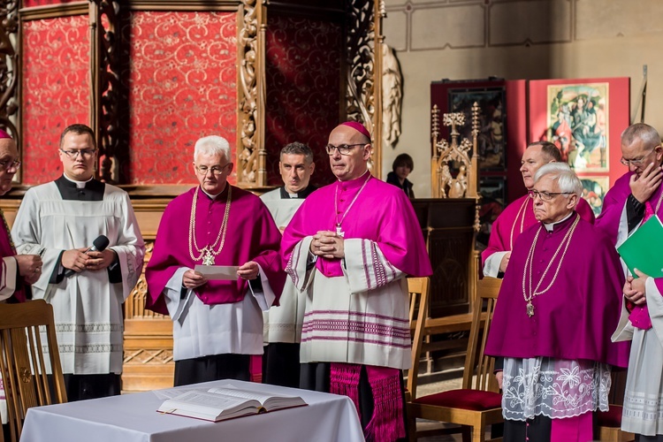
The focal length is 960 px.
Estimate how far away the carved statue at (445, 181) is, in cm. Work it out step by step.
Edge pixels: (446, 163), (446, 198)
Physical size: about 35.2 cm
Size in the image = 198 - 163 = 35 px
Depth = focal length * physical size / size in the image = 960 * 35.2 / 35 = 965.5 cm
